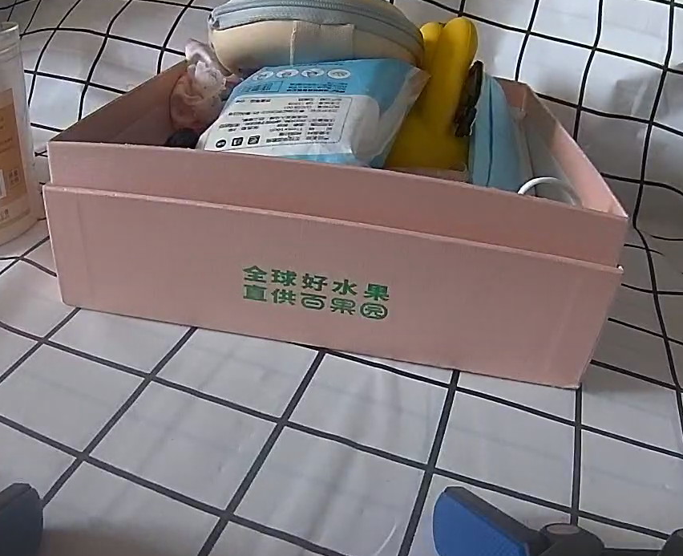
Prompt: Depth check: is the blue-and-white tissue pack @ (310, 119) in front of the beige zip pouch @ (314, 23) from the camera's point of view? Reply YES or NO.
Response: YES

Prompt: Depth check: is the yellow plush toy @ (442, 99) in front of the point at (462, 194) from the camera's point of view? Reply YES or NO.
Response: NO

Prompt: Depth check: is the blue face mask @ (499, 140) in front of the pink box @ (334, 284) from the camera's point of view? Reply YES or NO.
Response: NO

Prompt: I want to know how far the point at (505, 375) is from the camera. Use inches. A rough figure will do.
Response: 8 inches

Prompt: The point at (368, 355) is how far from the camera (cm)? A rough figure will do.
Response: 21 centimeters

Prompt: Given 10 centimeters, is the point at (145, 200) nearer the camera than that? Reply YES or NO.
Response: NO

